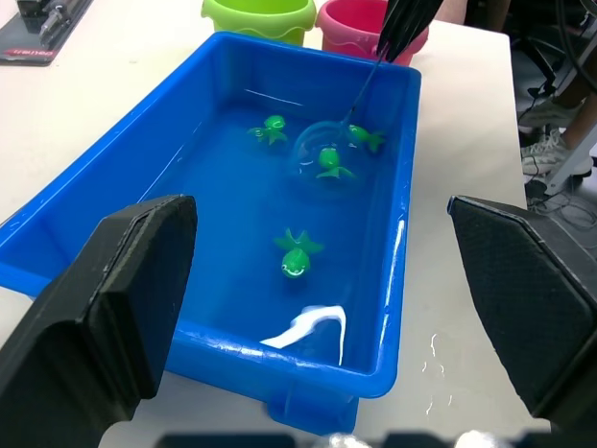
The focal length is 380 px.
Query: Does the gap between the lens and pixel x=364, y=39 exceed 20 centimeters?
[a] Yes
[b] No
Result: a
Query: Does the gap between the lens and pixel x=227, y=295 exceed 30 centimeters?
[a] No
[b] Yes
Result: a
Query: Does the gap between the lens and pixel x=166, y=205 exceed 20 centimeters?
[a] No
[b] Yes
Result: a
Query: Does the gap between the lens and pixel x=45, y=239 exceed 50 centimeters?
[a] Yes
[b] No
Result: b
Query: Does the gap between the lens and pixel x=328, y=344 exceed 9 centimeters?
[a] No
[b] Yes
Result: b
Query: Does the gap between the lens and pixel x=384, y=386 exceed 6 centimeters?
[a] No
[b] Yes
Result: b
